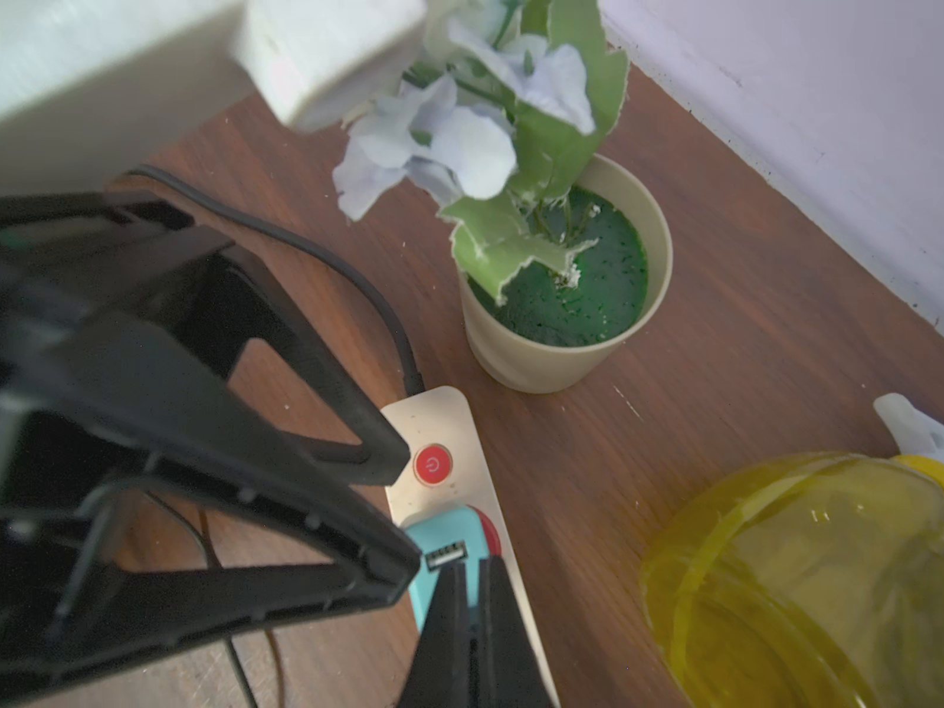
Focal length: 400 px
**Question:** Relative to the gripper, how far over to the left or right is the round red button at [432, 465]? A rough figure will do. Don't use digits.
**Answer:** One centimetre to the left.

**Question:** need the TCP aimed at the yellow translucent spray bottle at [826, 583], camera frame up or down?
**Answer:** Down.

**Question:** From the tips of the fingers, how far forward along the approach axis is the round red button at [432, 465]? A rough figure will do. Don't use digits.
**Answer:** Eight centimetres.

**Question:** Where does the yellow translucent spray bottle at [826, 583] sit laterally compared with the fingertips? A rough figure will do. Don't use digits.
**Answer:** Eleven centimetres to the right.

